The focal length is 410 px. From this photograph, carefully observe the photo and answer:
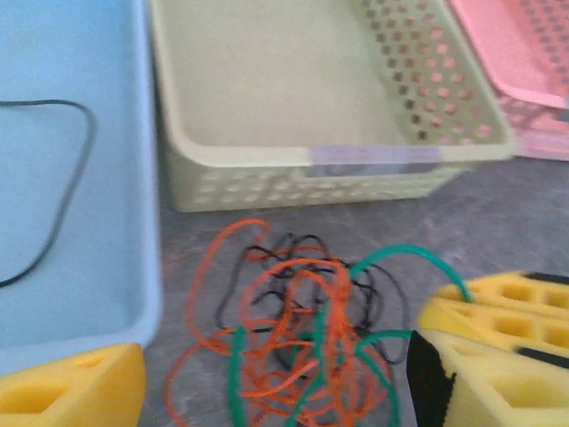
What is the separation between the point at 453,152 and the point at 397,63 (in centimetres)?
14.3

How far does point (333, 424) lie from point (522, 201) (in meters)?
0.255

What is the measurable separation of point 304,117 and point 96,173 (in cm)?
15.6

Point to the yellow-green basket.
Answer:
(256, 174)

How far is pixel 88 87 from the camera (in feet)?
0.853

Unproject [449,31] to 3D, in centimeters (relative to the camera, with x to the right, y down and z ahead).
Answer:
(11.8, -13.0, 28.7)

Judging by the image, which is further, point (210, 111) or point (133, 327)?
point (210, 111)

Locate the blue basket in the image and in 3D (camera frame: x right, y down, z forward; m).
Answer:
[148, 212], at (-0.052, 0.000, 0.154)

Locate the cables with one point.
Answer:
[301, 357]

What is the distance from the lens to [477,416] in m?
0.066

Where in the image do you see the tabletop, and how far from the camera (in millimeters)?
(543, 233), 347 millimeters

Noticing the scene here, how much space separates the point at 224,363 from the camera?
0.220m

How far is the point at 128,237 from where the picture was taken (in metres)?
0.227

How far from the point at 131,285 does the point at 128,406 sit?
0.459 feet

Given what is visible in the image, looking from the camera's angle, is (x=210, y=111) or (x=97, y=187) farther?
(x=210, y=111)

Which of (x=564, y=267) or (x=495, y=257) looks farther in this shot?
(x=564, y=267)

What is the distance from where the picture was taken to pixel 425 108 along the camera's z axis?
1.026ft

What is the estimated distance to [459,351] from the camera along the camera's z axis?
82mm

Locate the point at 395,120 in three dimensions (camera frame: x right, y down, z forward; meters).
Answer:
(0.093, -0.078, 0.341)

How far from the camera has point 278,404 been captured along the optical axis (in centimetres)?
22.0

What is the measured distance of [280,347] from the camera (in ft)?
0.757
